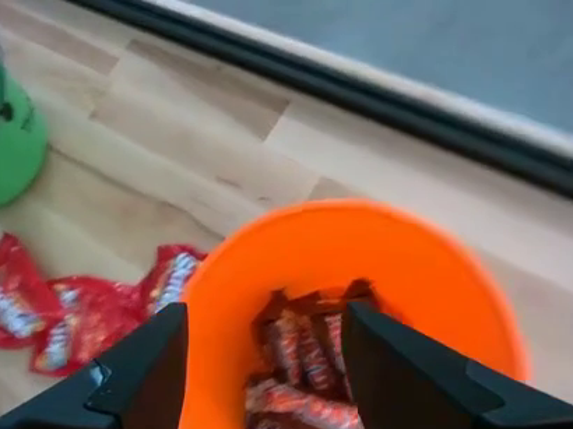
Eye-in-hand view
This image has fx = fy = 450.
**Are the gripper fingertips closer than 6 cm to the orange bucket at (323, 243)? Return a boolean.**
False

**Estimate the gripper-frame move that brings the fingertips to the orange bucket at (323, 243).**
Right: 3.6 cm, then down: 2.5 cm, then forward: 12.5 cm

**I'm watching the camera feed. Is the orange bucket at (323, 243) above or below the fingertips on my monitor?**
Above

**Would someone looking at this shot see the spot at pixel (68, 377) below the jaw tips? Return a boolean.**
True

